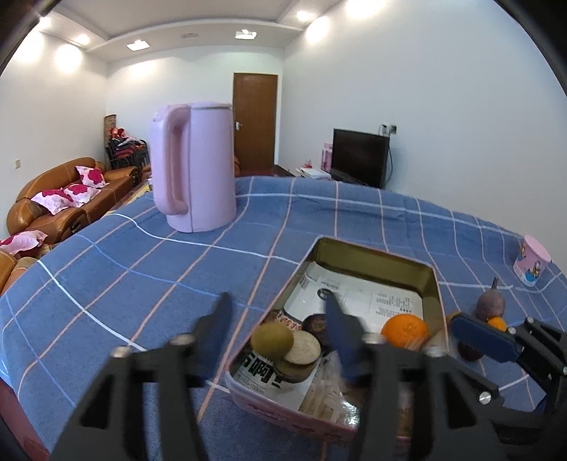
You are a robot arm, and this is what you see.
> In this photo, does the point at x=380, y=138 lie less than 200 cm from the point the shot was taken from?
Yes
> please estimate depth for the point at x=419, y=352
That's 6.3 cm.
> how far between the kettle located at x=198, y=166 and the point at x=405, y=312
Straight line: 34.1 cm.
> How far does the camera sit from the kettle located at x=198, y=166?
I'd say 30.1 cm.
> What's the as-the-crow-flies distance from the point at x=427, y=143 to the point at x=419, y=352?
About 158.3 cm, straight-line.
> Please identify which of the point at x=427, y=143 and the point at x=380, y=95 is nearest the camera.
I'd say the point at x=427, y=143.
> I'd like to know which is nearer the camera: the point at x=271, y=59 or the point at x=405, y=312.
Should be the point at x=405, y=312.
